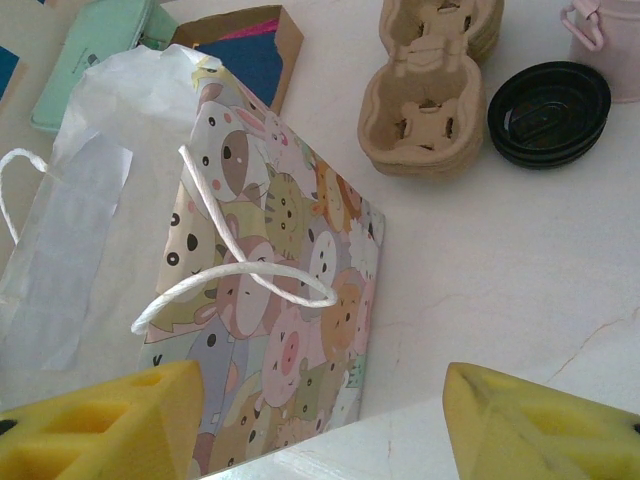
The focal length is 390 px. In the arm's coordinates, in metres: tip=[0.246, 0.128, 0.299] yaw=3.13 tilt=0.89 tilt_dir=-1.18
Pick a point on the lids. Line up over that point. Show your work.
Lids: at (549, 109)
Spot straight below the gripper: (468, 377)
Offset right in the picture ≈ 0.096 m
Offset up in the picture ≈ 0.223 m
Picture right, in the arm's axes = (cos(yaw), sin(yaw)) = (cos(3.13), sin(3.13)) = (-1.000, 0.012)
Picture up, in the arm's axes = (-sin(yaw), cos(yaw)) = (-0.012, -1.000)
Move = offset right × picture right + offset up × picture up = 0.096 × (-1.000, 0.012) + 0.223 × (-0.012, -1.000) = (-0.099, -0.222) m
New position = tip + move = (0.246, 0.128) + (-0.099, -0.222) = (0.147, -0.094) m
Distance to move = √((-0.099)² + (-0.222)²) = 0.243 m
Lined up before the move (within 0.02 m)? 0.243 ≥ 0.02, so no
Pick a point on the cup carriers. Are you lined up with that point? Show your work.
Cup carriers: at (430, 90)
Spot straight below the gripper: (468, 377)
Offset right in the picture ≈ 0.001 m
Offset up in the picture ≈ 0.255 m
Picture right, in the arm's axes = (cos(yaw), sin(yaw)) = (cos(3.13), sin(3.13)) = (-1.000, 0.012)
Picture up, in the arm's axes = (-sin(yaw), cos(yaw)) = (-0.012, -1.000)
Move = offset right × picture right + offset up × picture up = 0.001 × (-1.000, 0.012) + 0.255 × (-0.012, -1.000) = (-0.004, -0.255) m
New position = tip + move = (0.246, 0.128) + (-0.004, -0.255) = (0.242, -0.127) m
Distance to move = √((-0.004)² + (-0.255)²) = 0.255 m
Lined up (within 0.02 m)? 0.255 ≥ 0.02, so no
